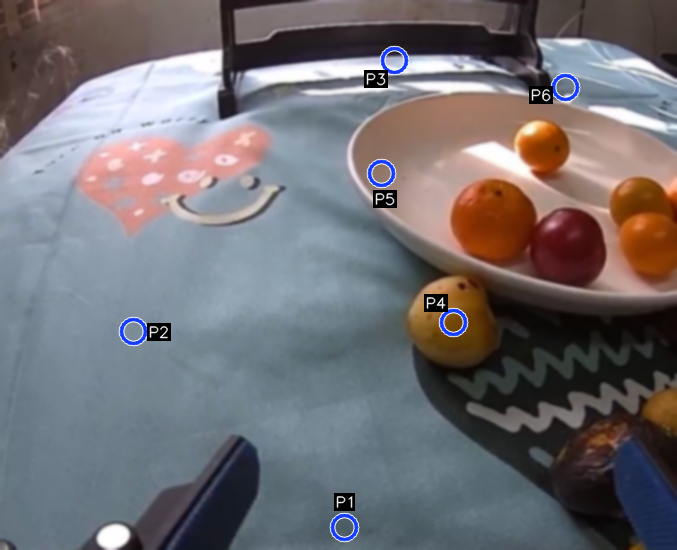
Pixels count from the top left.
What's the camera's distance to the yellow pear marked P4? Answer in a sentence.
I'd say 0.184 metres.
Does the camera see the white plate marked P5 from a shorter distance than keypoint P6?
yes
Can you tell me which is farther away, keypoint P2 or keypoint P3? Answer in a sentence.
It's keypoint P3.
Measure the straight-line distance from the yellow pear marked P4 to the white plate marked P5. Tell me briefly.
Roughly 0.140 metres in a straight line.
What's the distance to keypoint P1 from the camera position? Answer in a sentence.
Keypoint P1 sits about 0.148 metres away.
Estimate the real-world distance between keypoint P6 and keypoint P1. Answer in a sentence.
That's roughly 0.529 metres.
